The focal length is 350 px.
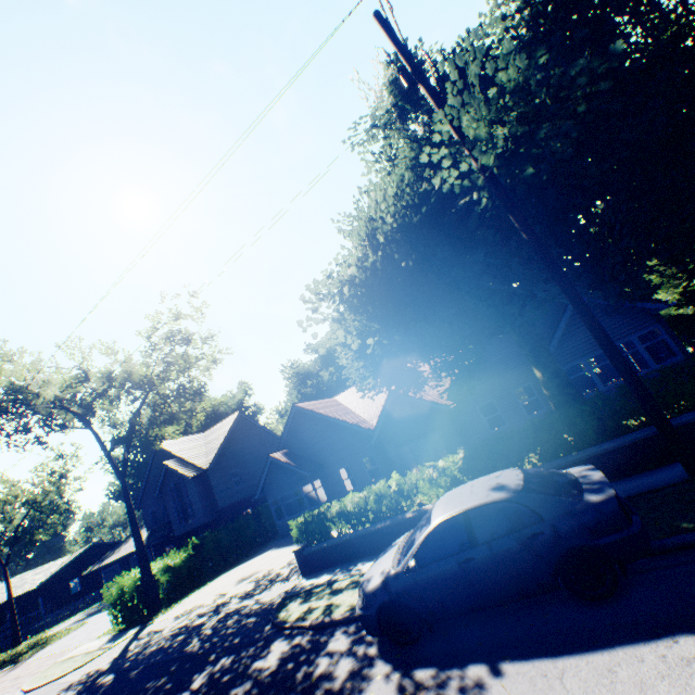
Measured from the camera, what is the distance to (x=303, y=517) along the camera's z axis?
12875 mm

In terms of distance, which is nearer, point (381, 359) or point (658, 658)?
point (658, 658)

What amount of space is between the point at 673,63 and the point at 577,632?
11587mm

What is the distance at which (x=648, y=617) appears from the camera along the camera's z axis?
4113 mm

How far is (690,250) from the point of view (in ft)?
27.1

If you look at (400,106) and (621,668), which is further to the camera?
(400,106)

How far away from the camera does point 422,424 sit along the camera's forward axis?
19.4m

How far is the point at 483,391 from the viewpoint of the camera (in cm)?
1898

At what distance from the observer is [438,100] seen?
7500mm

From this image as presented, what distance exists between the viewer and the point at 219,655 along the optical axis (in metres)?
8.78

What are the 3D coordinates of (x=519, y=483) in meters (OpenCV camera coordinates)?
(2.81, 2.22, 5.67)

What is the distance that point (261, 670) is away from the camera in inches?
278

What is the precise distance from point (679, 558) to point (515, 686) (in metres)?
2.96

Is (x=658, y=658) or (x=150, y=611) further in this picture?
(x=150, y=611)

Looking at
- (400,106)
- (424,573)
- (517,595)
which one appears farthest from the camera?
(400,106)

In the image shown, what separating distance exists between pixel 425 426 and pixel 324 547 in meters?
9.38

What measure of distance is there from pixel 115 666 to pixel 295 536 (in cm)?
732

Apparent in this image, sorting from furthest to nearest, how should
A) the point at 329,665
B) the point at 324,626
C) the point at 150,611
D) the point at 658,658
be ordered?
1. the point at 150,611
2. the point at 324,626
3. the point at 329,665
4. the point at 658,658

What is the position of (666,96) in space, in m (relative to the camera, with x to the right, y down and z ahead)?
(7.89, -6.22, 8.60)

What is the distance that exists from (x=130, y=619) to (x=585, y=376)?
31.5 meters

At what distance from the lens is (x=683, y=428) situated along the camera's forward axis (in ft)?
24.9

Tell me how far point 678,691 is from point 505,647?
1.96 meters

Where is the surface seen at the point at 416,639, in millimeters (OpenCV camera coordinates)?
(1122, 4746, 5656)
